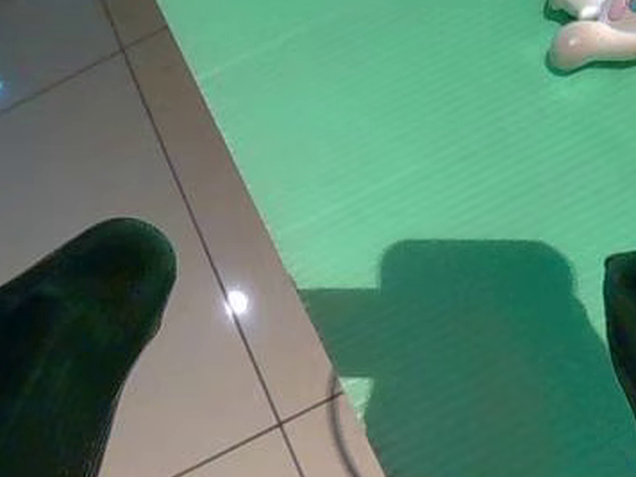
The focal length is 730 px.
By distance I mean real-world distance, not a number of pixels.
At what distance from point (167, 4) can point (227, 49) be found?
0.027m

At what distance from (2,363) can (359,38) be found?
0.515 ft

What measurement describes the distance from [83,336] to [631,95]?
15.7 centimetres

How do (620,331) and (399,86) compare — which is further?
(399,86)

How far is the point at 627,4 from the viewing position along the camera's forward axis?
0.176 metres

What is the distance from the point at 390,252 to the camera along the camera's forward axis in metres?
0.179

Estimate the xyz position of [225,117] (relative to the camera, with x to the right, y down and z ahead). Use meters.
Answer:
(-0.026, -0.034, 0.200)

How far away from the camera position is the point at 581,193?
176mm

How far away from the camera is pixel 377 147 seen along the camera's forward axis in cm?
19.0

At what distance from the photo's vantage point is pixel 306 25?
207 mm

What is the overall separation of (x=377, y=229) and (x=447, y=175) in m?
0.023

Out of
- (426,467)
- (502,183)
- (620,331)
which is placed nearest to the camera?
(620,331)

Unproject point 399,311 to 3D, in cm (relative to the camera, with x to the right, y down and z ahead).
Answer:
(1.9, 1.8, 17.3)

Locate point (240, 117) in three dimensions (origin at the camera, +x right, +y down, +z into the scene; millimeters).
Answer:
(-21, -34, 199)

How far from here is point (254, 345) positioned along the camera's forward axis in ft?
2.483

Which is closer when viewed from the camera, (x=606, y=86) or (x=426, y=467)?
(x=426, y=467)

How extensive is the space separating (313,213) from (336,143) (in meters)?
0.021

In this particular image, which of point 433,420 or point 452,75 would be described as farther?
point 452,75

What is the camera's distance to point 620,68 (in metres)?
0.186

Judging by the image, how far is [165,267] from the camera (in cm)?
10.2

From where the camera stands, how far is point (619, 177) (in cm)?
17.6

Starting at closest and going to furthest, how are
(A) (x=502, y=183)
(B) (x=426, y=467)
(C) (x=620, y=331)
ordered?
1. (C) (x=620, y=331)
2. (B) (x=426, y=467)
3. (A) (x=502, y=183)
